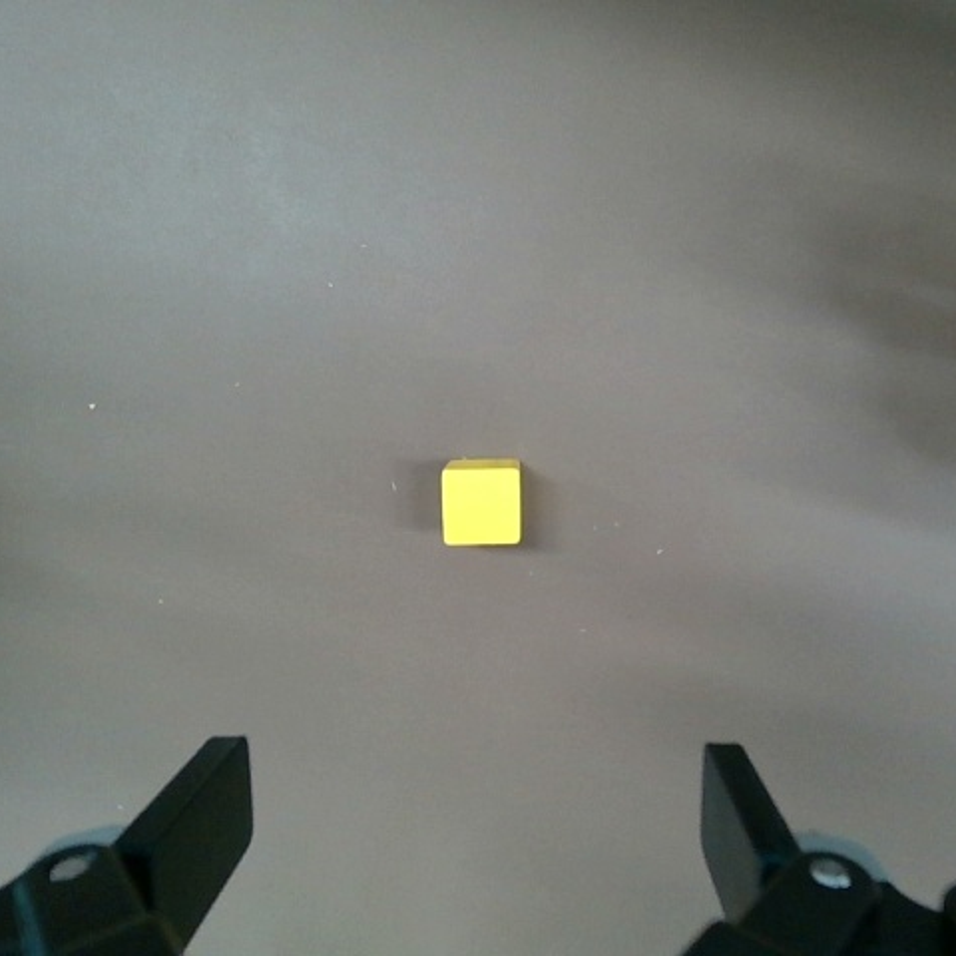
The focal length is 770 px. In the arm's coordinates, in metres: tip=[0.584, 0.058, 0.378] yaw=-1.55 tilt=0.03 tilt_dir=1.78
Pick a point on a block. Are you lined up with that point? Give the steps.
Block: pixel (480, 504)
Going straight down, the gripper lands at: (532, 499)
Error right in the image ≈ -0.032 m
Error up in the image ≈ 0.005 m
Image right, in the arm's axes = (cos(yaw), sin(yaw)) = (cos(-1.55), sin(-1.55)) = (0.021, -1.000)
Image up, in the arm's axes = (-sin(yaw), cos(yaw)) = (1.000, 0.021)
Move = error right × image right + error up × image up = -0.032 × (0.021, -1.000) + 0.005 × (1.000, 0.021) = (0.004, 0.032) m
Goal = tip + move = (0.584, 0.058) + (0.004, 0.032) = (0.588, 0.090) m
Distance to move = √(0.004² + 0.032²) = 0.032 m
Lined up (within 0.02 m)? 0.032 ≥ 0.02, so no
